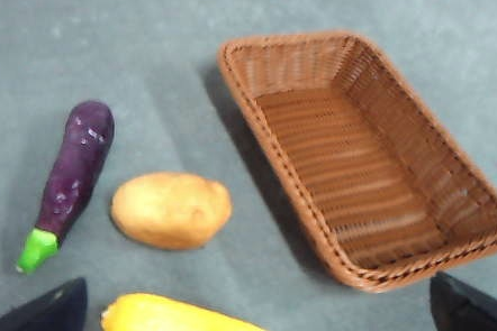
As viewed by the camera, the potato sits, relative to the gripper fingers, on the left.
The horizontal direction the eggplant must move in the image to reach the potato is right.
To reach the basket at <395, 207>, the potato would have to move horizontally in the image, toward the right.
